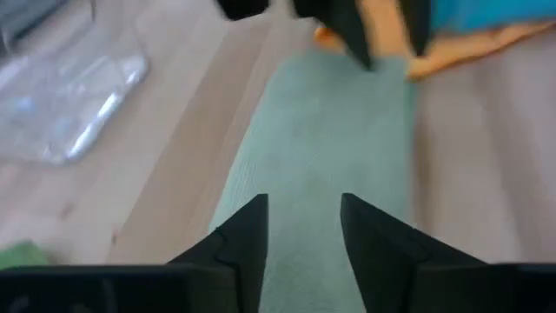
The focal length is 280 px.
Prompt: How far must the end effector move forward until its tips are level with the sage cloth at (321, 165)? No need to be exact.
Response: 8 cm

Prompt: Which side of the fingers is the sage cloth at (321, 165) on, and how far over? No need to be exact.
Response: 2 cm right

